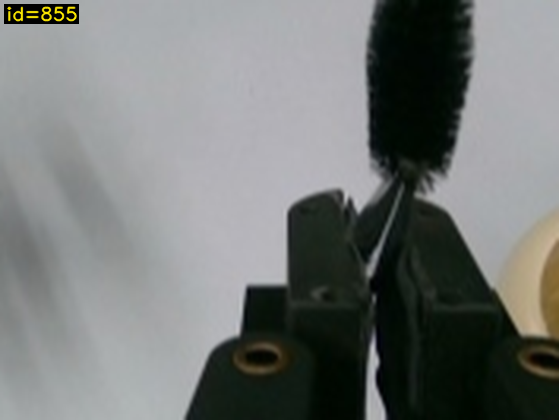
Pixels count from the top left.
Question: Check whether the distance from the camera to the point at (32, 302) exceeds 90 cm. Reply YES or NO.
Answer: NO.

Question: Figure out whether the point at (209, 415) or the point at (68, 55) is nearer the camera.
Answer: The point at (209, 415).

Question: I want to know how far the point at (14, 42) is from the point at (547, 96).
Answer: 36.8 cm.

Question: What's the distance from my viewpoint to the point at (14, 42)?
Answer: 49.9 cm.

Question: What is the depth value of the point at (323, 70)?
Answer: 42.2 cm.

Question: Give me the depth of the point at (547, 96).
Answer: 37.8 cm.

